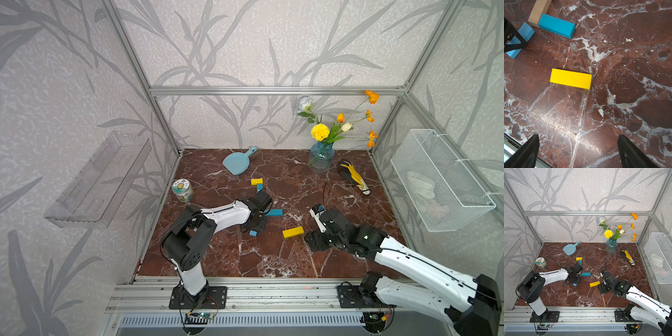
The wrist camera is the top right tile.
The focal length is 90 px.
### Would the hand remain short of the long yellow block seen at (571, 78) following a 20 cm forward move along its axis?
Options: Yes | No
No

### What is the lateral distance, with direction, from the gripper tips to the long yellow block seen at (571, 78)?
left: 18 mm

